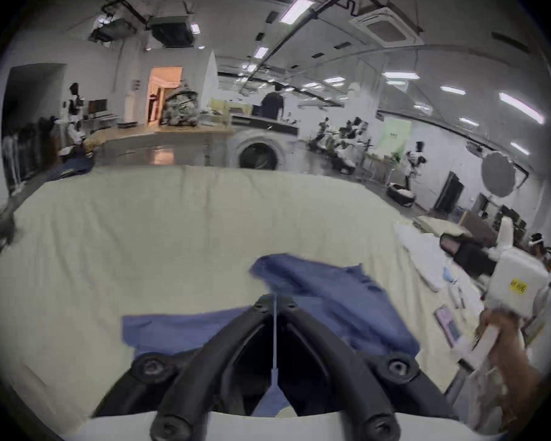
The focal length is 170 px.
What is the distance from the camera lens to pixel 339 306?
0.898ft

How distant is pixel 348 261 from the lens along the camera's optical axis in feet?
1.448

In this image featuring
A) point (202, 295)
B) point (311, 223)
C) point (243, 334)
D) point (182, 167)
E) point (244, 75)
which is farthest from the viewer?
point (244, 75)

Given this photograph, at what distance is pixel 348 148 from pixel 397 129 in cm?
180.4

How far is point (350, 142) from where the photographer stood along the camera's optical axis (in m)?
3.956

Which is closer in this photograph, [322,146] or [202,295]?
[202,295]

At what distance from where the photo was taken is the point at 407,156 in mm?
3097

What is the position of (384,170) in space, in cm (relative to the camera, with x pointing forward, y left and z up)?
(481.5, -352.0, 161.0)

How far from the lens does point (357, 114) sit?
5.362 m

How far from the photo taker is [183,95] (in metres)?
0.858

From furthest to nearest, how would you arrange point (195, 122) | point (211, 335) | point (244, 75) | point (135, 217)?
point (244, 75) → point (195, 122) → point (135, 217) → point (211, 335)

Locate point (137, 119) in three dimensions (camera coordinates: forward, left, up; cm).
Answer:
(394.8, 460.0, 335.4)

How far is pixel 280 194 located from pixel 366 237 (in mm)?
365

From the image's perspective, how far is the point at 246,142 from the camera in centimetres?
130.8

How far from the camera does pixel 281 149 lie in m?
1.429

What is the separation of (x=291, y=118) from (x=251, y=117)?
704.8cm

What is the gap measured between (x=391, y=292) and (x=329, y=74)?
908.7 cm

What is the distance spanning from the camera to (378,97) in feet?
16.464

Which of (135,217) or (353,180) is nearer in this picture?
(135,217)

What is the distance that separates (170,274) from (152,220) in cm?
19.0

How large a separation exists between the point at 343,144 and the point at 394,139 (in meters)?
1.639

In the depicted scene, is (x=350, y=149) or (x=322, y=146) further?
(x=322, y=146)

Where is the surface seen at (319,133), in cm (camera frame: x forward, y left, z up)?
(639.6, -179.3, 352.6)
